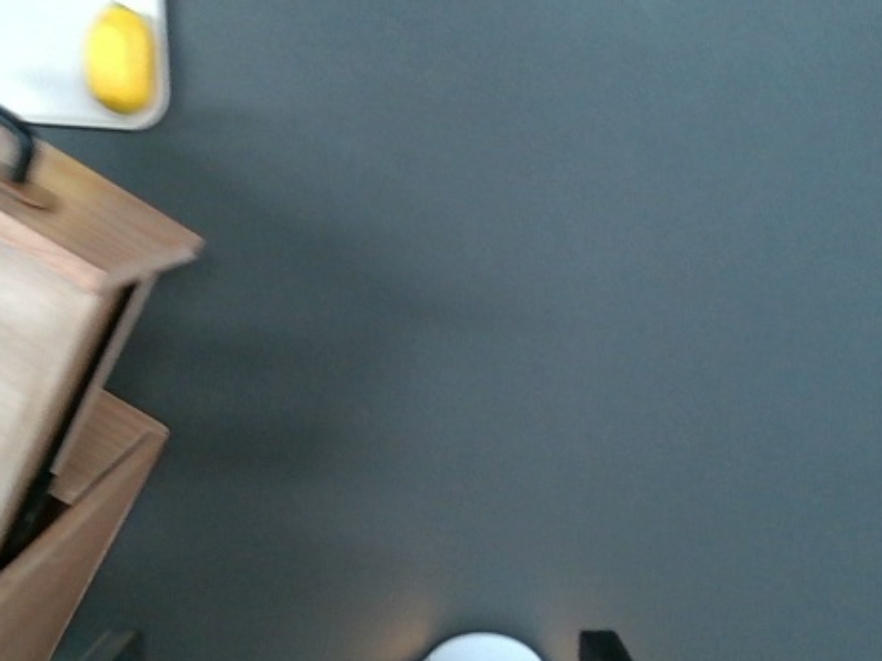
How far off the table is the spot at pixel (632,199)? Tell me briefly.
Its height is 0 in.

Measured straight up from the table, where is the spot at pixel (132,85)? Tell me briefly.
Its height is 1 in.

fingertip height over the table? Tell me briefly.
The drop is 21 in.

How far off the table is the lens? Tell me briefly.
The camera is at 26 in.

